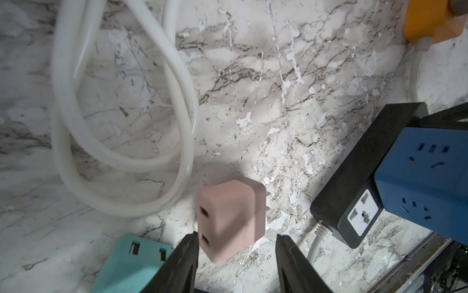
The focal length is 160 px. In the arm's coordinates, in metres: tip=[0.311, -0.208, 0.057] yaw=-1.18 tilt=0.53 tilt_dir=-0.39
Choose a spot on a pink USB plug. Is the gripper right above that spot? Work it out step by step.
Pink USB plug: at (231, 204)
Where the gripper would land: (231, 234)
Error right in the image ≈ 0.000 m
Error up in the image ≈ 0.018 m
Image right, in the arm's axes = (cos(yaw), sin(yaw)) = (cos(-1.18), sin(-1.18)) = (0.381, -0.925)
Image up, in the arm's axes = (-sin(yaw), cos(yaw)) = (0.925, 0.381)
Move = error right × image right + error up × image up = 0.000 × (0.381, -0.925) + 0.018 × (0.925, 0.381) = (0.017, 0.007) m
Target = tip + move = (0.311, -0.208) + (0.017, 0.007) = (0.328, -0.201) m
Length of the move = √(0.017² + 0.007²) = 0.018 m
Lined up (within 0.02 m)? 0.018 < 0.02, so yes
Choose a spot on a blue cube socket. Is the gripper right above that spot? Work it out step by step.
Blue cube socket: at (421, 174)
Where the gripper would land: (231, 234)
Error right in the image ≈ 0.147 m
Error up in the image ≈ 0.028 m
Image right, in the arm's axes = (cos(yaw), sin(yaw)) = (cos(-1.18), sin(-1.18)) = (0.381, -0.925)
Image up, in the arm's axes = (-sin(yaw), cos(yaw)) = (0.925, 0.381)
Move = error right × image right + error up × image up = 0.147 × (0.381, -0.925) + 0.028 × (0.925, 0.381) = (0.082, -0.125) m
Target = tip + move = (0.311, -0.208) + (0.082, -0.125) = (0.393, -0.333) m
Length of the move = √(0.082² + (-0.125)²) = 0.149 m
Lined up (within 0.02 m)? 0.149 ≥ 0.02, so no
